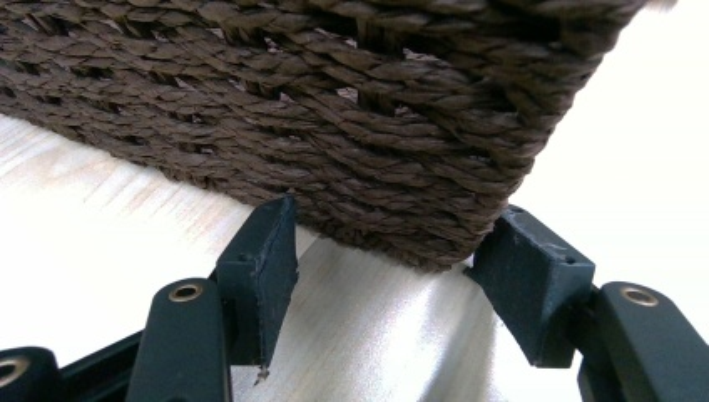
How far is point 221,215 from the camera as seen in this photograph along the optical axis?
10.8 centimetres

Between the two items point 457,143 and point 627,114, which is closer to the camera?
point 457,143

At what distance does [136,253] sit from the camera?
0.114m

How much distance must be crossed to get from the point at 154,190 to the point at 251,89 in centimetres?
6.3

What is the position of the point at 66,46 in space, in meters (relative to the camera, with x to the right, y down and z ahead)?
(-0.065, -0.035, 0.082)

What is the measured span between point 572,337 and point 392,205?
1.64 inches

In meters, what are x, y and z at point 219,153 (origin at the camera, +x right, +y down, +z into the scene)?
(-0.034, -0.012, 0.093)

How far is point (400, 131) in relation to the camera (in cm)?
6.5

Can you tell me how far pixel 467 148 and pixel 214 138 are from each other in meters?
0.059

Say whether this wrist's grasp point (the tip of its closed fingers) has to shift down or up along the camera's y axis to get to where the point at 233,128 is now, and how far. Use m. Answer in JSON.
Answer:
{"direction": "up", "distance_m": 0.023}

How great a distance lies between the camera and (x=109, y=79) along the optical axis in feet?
0.288

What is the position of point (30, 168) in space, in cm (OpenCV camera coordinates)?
(-11.0, -1.1, 12.2)

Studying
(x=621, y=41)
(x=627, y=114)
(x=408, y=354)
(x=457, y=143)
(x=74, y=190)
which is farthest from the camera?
(x=621, y=41)

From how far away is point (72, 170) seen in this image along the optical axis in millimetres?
121

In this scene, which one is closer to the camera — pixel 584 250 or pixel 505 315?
pixel 505 315

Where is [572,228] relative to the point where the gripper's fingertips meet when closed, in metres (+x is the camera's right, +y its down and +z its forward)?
(0.060, 0.002, 0.004)

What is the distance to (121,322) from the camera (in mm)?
99

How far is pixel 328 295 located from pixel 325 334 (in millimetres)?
11

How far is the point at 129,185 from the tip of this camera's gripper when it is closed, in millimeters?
84

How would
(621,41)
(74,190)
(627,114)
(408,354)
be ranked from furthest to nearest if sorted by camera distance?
(621,41), (627,114), (74,190), (408,354)

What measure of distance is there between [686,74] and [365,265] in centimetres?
16.5

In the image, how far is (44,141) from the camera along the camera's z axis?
0.422 ft

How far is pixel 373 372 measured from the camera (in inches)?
3.72

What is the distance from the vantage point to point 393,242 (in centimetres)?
9.1

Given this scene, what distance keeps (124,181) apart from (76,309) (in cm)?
4.0

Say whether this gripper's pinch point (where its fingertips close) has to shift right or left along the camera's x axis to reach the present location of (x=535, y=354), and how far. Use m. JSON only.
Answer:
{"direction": "right", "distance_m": 0.024}

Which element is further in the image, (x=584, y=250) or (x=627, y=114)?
(x=627, y=114)
